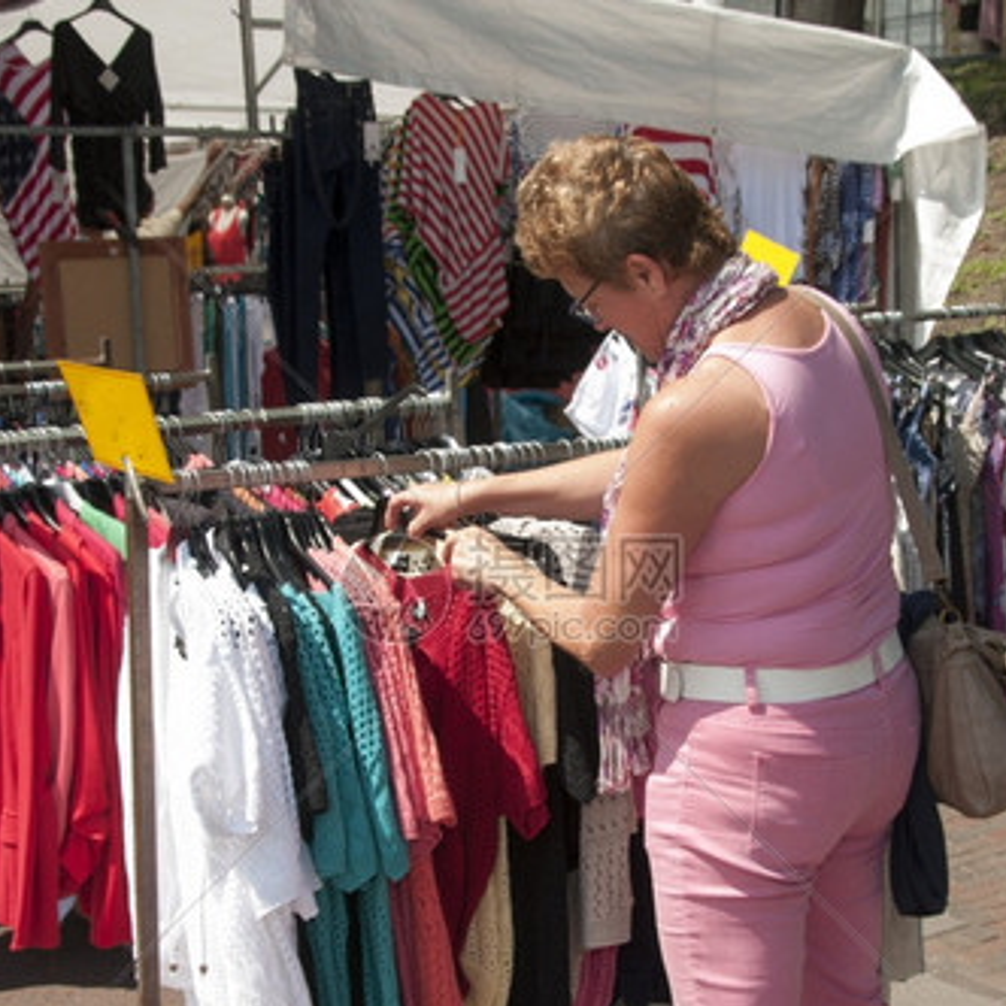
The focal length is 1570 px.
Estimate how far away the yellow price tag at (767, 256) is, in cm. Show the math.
Edge pixels: (741, 241), (797, 271)
Physical span ≈ 16.8 cm
Span in pixels = √((797 - 741)² + (271 - 241)²) = 64 px
Distance = focal length × physical span / span in pixels = 1570 × 16.8 / 64 = 412.1 cm
